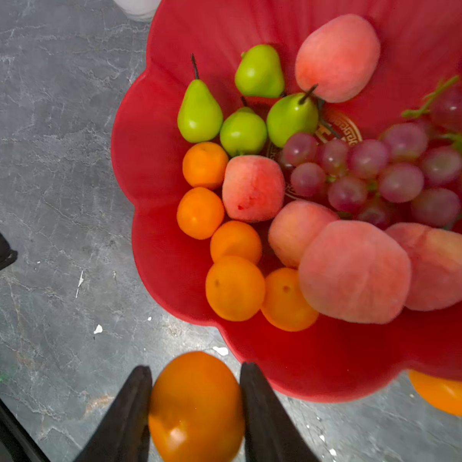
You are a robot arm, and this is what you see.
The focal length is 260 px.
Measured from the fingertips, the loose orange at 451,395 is thirteen centimetres away.
